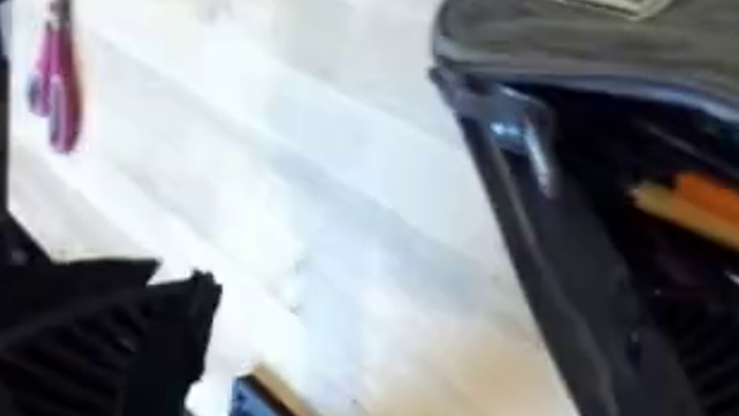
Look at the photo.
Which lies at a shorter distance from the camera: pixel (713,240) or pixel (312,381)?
pixel (713,240)
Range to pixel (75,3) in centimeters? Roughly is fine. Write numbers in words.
seventy centimetres
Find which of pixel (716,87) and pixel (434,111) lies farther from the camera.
pixel (434,111)
